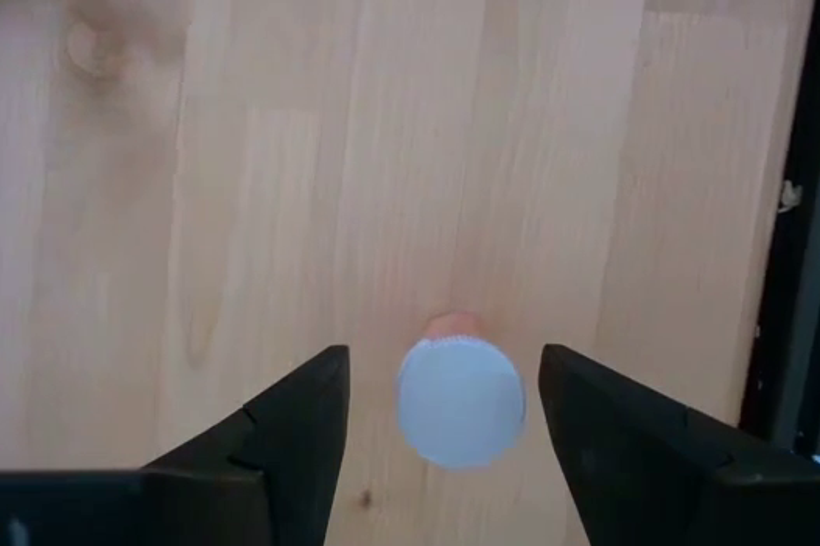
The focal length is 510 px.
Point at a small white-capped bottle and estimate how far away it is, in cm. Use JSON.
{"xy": [461, 400], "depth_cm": 10.1}
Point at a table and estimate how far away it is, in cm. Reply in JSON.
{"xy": [128, 234], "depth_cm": 16.9}
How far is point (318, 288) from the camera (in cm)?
16.5
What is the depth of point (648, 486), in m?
0.066
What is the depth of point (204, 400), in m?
0.171
